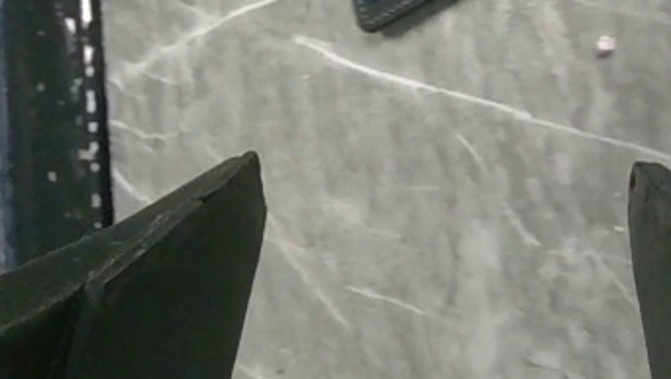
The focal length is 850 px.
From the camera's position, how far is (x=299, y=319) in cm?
33.1

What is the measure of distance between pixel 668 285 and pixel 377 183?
196 millimetres

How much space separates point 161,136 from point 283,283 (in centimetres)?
8.4

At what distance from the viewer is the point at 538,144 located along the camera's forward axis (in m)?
0.268

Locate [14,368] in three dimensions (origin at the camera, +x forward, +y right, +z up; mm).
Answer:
(78, -26, -14)

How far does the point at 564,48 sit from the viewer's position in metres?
0.259

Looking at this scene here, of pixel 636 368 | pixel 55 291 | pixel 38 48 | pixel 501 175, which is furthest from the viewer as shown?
pixel 38 48

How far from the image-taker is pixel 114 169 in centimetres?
38.4

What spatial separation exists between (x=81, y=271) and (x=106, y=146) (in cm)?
29.9

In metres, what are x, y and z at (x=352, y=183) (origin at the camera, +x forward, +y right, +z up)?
(0.312, 0.007, 0.003)

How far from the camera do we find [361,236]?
0.312 meters

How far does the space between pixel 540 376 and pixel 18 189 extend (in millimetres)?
262

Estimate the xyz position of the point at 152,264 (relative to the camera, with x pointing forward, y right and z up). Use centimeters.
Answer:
(10.5, -2.1, -0.8)

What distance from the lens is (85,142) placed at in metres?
0.394

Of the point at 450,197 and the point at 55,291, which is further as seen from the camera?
the point at 450,197

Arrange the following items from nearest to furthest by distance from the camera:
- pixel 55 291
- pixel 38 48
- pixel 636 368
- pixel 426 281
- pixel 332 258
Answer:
pixel 55 291 → pixel 636 368 → pixel 426 281 → pixel 332 258 → pixel 38 48

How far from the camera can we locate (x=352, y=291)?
31.6cm

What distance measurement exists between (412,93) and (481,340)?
86 mm

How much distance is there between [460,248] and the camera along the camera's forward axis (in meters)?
0.289

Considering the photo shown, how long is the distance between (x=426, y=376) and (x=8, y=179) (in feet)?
0.754

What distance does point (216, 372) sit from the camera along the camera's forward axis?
0.132m

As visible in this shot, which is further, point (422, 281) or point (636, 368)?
point (422, 281)

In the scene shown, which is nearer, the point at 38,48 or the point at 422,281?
the point at 422,281
